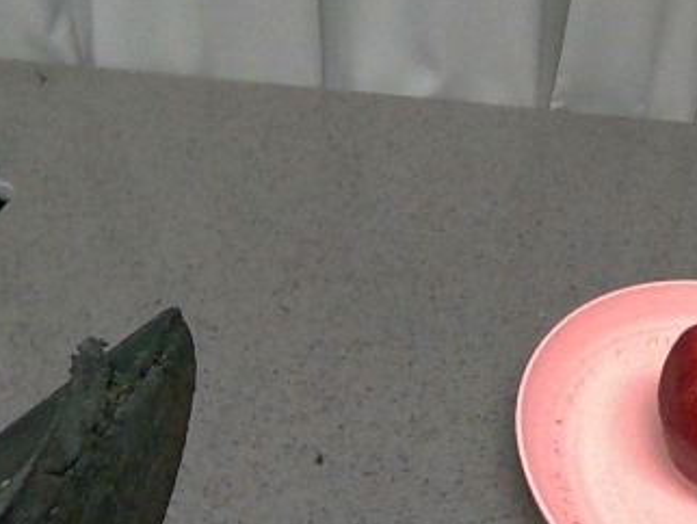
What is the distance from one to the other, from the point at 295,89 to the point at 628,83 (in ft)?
0.940

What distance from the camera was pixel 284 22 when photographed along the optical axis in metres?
0.727

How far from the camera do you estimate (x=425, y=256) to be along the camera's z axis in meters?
0.567

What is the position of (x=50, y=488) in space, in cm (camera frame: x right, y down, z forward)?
(-2.4, 1.8, 7.6)

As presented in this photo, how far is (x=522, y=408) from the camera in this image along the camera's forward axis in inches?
16.83

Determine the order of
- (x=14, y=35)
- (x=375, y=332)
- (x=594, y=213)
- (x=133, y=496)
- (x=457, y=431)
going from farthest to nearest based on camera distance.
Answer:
1. (x=14, y=35)
2. (x=594, y=213)
3. (x=375, y=332)
4. (x=457, y=431)
5. (x=133, y=496)

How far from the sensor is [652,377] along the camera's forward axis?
47.0 cm

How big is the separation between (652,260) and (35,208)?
42.1cm

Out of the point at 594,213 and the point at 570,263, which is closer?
the point at 570,263

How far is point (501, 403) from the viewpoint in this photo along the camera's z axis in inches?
18.29

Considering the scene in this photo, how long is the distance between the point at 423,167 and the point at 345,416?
249 mm

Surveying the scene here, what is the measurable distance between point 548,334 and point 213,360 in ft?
0.610

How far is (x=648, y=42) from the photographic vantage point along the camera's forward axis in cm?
66.8

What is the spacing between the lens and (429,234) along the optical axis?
1.922 ft

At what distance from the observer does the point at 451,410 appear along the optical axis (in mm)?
463

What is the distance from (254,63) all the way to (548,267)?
0.342 meters

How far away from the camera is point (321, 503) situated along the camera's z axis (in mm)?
422

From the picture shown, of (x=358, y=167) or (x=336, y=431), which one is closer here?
(x=336, y=431)

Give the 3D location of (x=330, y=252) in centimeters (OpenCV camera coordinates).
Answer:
(-1.1, -0.7, 57.4)

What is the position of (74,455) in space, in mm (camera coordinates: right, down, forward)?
(-23, 16, 79)

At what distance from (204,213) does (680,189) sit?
348 millimetres

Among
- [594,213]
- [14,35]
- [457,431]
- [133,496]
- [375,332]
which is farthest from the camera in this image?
[14,35]

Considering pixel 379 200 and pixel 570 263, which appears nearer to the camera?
pixel 570 263
